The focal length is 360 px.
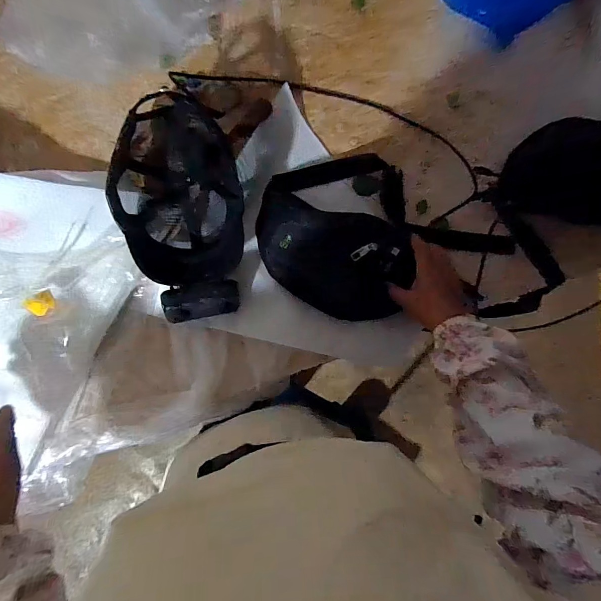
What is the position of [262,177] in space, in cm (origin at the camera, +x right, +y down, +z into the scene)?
(-5.8, -19.0, 54.6)

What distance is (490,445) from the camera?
0.37 meters

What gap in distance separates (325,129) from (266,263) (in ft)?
0.83

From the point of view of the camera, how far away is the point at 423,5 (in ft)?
1.99

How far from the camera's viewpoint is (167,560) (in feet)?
0.79

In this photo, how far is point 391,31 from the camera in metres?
0.61

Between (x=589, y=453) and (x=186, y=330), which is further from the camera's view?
(x=186, y=330)

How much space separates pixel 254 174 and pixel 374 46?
0.33 meters

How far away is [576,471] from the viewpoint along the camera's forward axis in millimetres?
316

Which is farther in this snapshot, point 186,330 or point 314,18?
point 314,18

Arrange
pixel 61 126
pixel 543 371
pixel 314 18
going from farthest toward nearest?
pixel 543 371 → pixel 314 18 → pixel 61 126

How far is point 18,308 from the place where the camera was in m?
0.48

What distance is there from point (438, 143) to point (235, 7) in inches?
15.86

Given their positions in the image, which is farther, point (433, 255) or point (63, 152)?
point (63, 152)

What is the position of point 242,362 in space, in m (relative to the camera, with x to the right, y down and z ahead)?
(-0.085, 0.091, 0.528)

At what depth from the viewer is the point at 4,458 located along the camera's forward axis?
0.39m

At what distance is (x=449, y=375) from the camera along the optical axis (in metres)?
0.40

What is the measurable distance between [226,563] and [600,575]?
9.70 inches

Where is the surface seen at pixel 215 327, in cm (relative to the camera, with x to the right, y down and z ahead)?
(-12.4, 3.8, 52.1)

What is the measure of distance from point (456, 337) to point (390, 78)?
47.7 centimetres

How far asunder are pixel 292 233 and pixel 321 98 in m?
0.26

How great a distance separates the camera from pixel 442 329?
0.44m

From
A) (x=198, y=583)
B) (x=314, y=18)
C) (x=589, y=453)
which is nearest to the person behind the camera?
(x=198, y=583)
